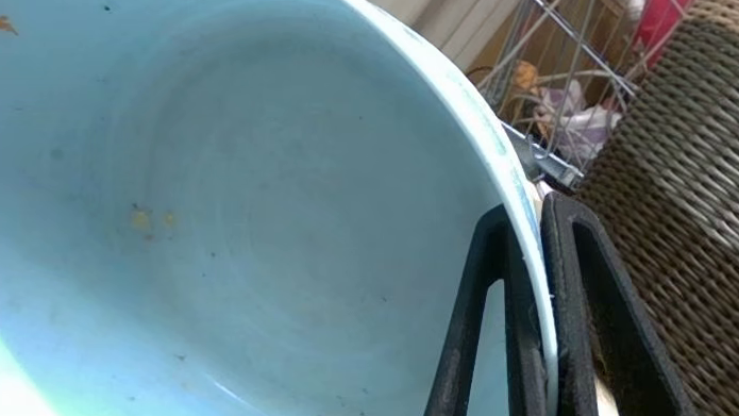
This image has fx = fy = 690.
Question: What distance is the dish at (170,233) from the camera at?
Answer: Roughly 0.184 m.

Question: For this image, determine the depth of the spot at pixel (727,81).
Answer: Roughly 0.502 m.

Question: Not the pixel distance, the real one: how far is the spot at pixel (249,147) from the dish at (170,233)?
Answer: Roughly 0.032 m.

